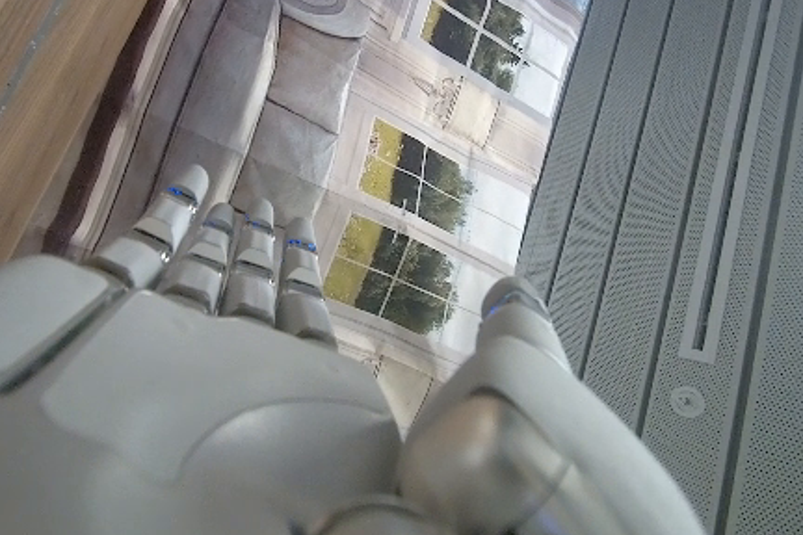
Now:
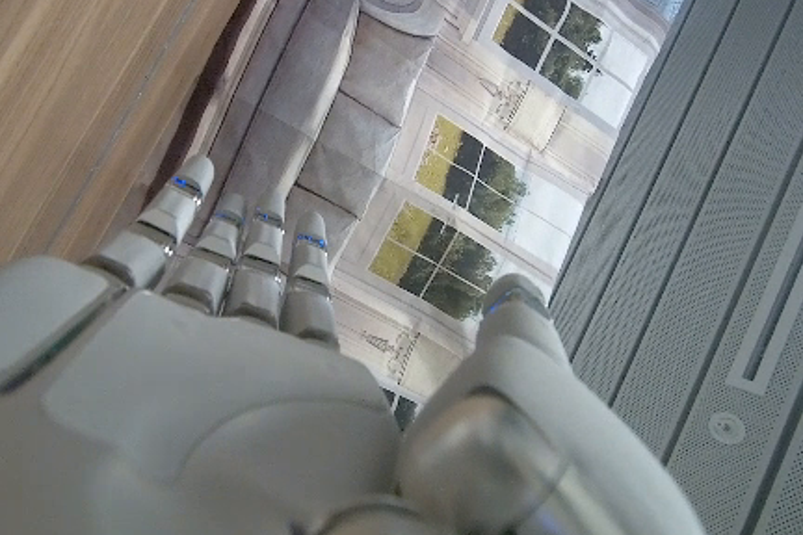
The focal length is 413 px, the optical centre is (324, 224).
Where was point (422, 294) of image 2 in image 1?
[381, 312]
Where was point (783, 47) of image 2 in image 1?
[673, 38]
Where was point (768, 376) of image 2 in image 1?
[714, 344]
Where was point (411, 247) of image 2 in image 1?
[364, 262]
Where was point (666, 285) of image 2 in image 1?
[609, 268]
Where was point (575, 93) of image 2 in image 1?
[507, 86]
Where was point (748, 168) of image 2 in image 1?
[662, 148]
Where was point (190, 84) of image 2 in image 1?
[89, 104]
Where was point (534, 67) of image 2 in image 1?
[465, 63]
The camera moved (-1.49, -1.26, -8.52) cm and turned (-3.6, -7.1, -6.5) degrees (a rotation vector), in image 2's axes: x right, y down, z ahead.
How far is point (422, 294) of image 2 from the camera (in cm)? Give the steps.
In image 1: (381, 312)
Lens distortion: small
Without the rotation = (381, 312) rotated by (3.6, 7.1, 6.5) degrees = (424, 296)
Parallax in x = 424 − 422 = 2 px, too small to triangulate
Depth by eye ≈ 87.2 cm
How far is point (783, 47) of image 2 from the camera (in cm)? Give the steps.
In image 1: (673, 38)
Lens distortion: small, but non-square pixels can throw off triangulation
Depth by eye ≈ 150.0 cm
